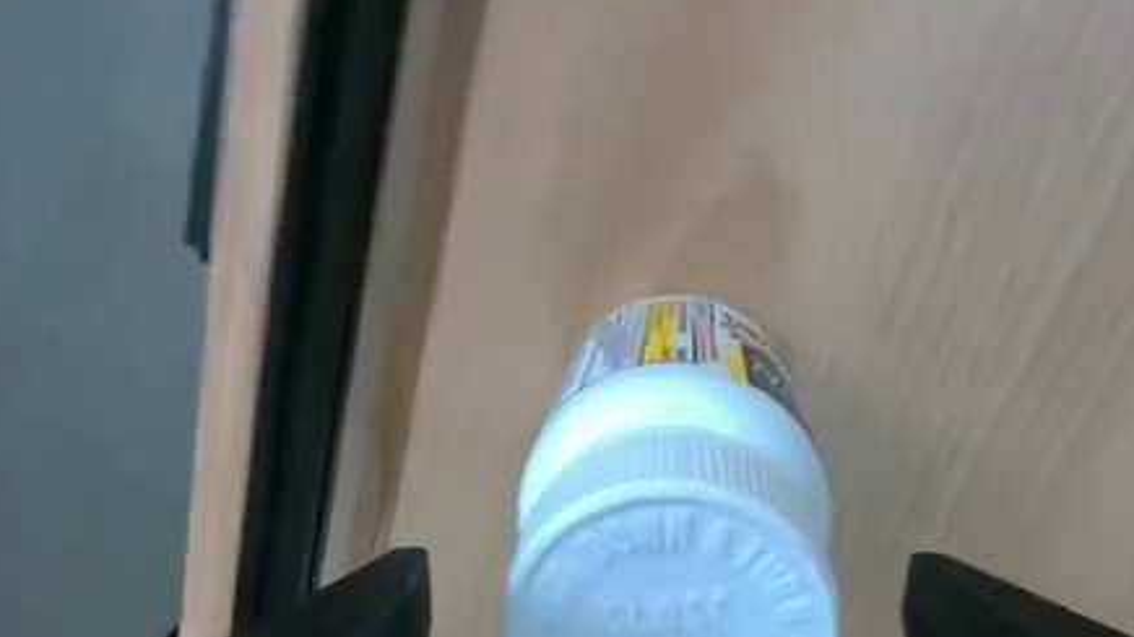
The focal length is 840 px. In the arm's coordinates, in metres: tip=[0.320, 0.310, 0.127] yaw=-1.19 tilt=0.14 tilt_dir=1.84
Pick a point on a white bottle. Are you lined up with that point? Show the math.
White bottle: at (680, 575)
Going straight down, the gripper lands at: (690, 558)
Offset right in the picture ~ -0.001 m
Offset up in the picture ~ -0.003 m
Picture right, in the arm's axes = (cos(yaw), sin(yaw)) = (cos(-1.19), sin(-1.19)) = (0.372, -0.928)
Picture up, in the arm's axes = (-sin(yaw), cos(yaw)) = (0.928, 0.372)
Move = offset right * picture right + offset up * picture up = -0.001 * (0.372, -0.928) + (-0.003) * (0.928, 0.372) = (-0.003, 0.000) m
New position = tip + move = (0.320, 0.310) + (-0.003, 0.000) = (0.317, 0.310) m
Length of the move = sqrt((-0.003)**2 + 0.000**2) = 0.003 m
Lined up (within 0.02 m)? 0.003 < 0.02, so yes
